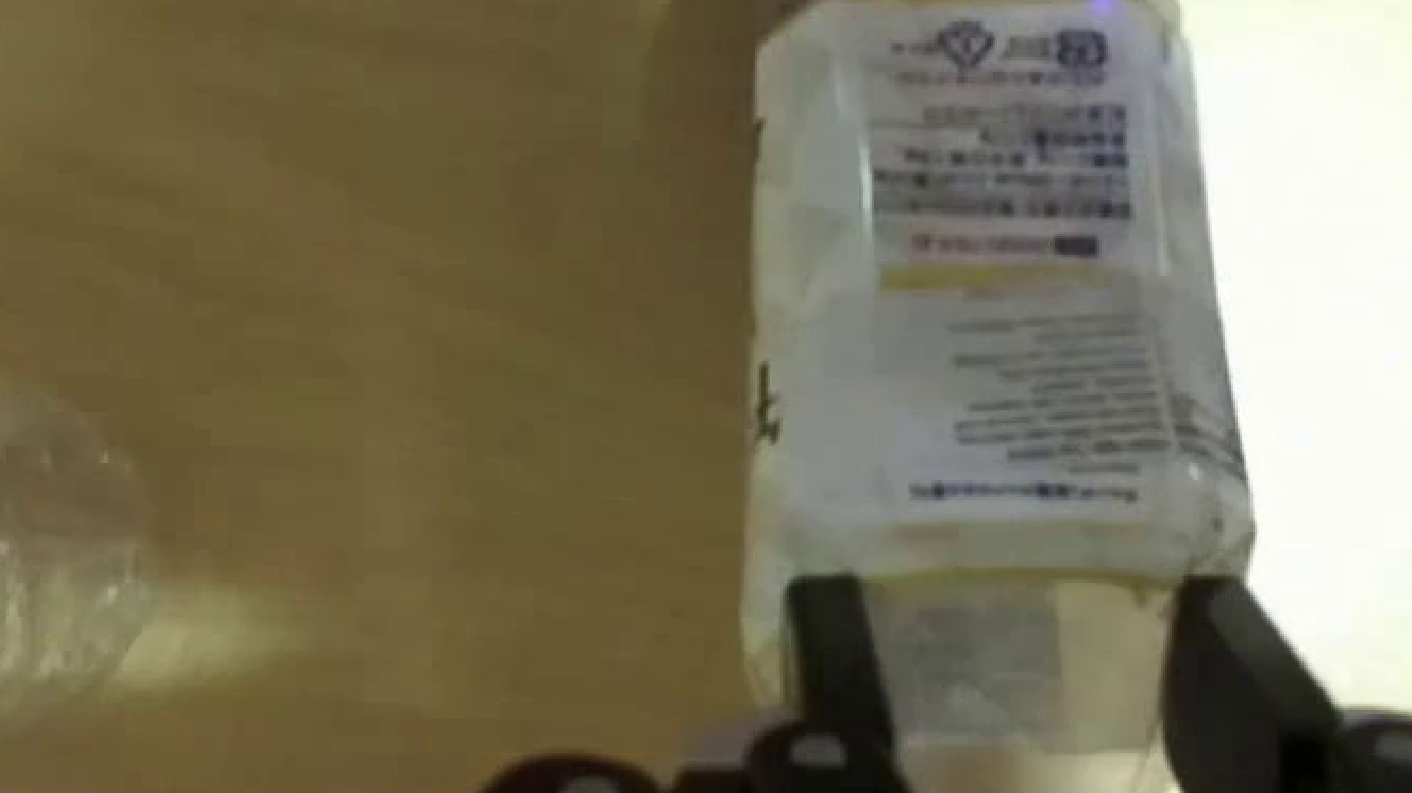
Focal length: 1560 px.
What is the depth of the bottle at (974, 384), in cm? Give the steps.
Physical size ≈ 5.4 cm
Endpoints: (756, 379), (1228, 390)
Size in the image = √((1228 − 756)² + (390 − 379)²) = 472 px
Distance = focal length × physical size / size in the image = 1560 × 5.4 / 472 = 17.8 cm
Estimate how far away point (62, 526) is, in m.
0.264
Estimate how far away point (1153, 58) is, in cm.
19.1
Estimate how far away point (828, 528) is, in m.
0.169
